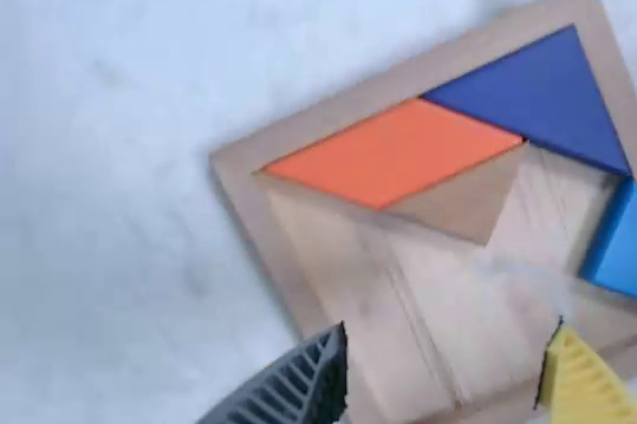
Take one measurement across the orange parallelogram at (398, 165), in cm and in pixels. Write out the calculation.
True size ≈ 2.4 cm
Edge pixels: (376, 116), (412, 194)
Size in pixels = √((412 - 376)² + (194 - 116)²) = 86 px
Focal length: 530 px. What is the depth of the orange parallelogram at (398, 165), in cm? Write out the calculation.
Distance from the camera = focal length · true size / size in pixels = 530 · 2.4 / 86 = 14.8 cm
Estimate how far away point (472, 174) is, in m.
0.15
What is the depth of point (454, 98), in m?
0.15
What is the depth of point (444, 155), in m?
0.15
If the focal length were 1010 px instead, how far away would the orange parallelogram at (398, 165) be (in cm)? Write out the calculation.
Distance from the camera = focal length · true size / size in pixels = 1010 · 2.4 / 86 = 28.2 cm
